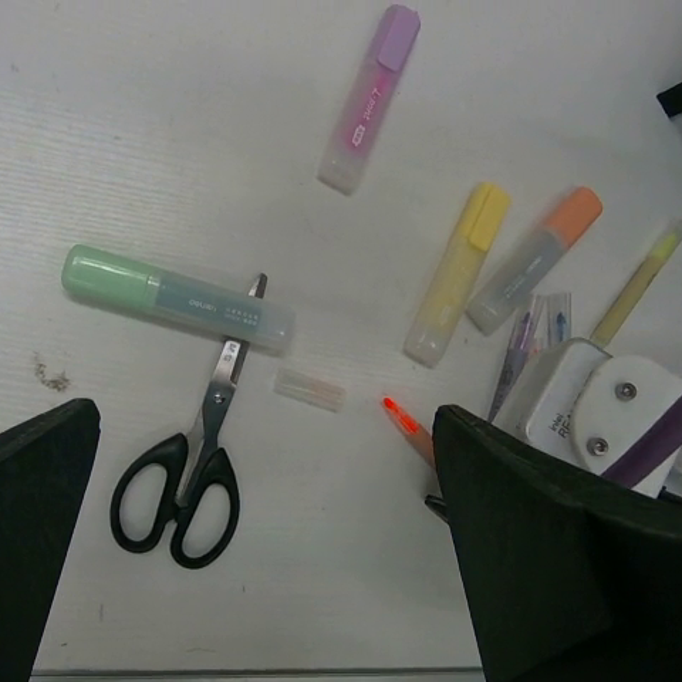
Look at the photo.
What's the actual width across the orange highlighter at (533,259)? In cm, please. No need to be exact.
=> 2 cm
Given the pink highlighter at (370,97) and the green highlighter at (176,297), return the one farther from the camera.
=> The pink highlighter
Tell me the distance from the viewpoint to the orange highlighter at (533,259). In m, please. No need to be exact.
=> 0.34 m
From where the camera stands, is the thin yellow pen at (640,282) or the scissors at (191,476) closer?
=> The scissors
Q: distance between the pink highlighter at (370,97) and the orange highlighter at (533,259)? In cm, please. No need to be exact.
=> 14 cm
